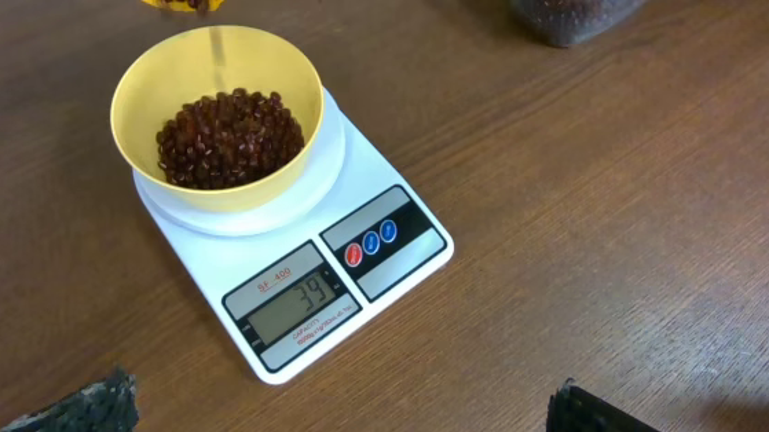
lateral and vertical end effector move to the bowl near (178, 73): Left: 10.8 cm, then up: 4.8 cm
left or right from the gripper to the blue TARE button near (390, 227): Right
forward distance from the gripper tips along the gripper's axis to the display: 16.7 cm
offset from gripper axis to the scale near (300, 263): Left: 3.0 cm, then down: 6.1 cm
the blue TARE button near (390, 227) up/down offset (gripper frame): Down: 4.7 cm
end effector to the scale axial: 17.9 cm
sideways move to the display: Left: 2.3 cm
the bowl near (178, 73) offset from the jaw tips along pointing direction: 23.2 cm
